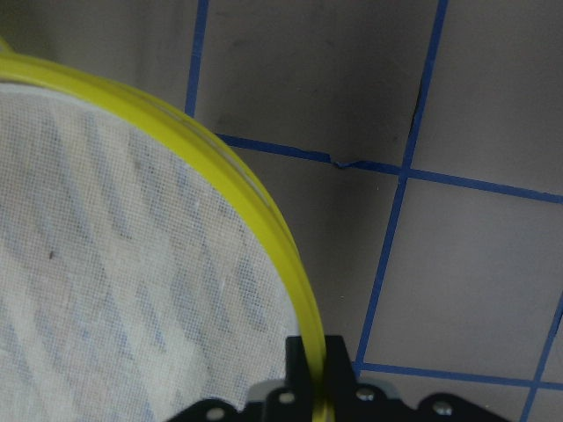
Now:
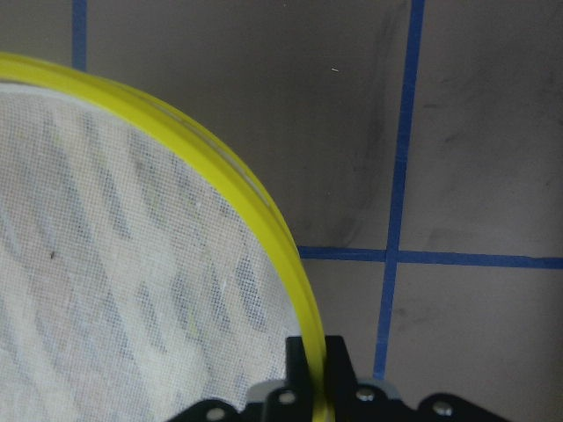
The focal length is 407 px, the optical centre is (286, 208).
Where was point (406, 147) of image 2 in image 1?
[200, 45]
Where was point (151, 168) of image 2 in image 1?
moved
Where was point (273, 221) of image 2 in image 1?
moved
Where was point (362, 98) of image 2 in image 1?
[165, 0]
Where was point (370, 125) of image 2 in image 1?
[171, 23]
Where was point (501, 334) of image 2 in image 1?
hidden
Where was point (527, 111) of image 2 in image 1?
[299, 28]
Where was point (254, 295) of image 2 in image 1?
moved
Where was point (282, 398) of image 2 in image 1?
on the gripper
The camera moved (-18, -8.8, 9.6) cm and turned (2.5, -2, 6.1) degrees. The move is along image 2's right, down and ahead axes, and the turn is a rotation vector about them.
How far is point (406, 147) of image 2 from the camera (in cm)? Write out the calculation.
Same point in image 1: (200, 45)
Lens distortion: small
Without the rotation = (200, 45) rotated by (-2.5, 2, -6.1) degrees = (200, 75)
Shift in x = 200 - 406 = -206 px
Pixels from centre = 200 - 286 = -86 px
Depth = (focal length · move right - pixels from centre · move ahead) / shift = (407 · (-18) - (-86) · 9.6) / (-206) = (-7326 - (-825.6)) / (-206) = -6500.4 / (-206) = 31.6 cm
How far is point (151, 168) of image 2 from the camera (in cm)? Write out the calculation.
Same point in image 1: it moved, so can't triangulate
Estimated depth ≈ 15.2 cm
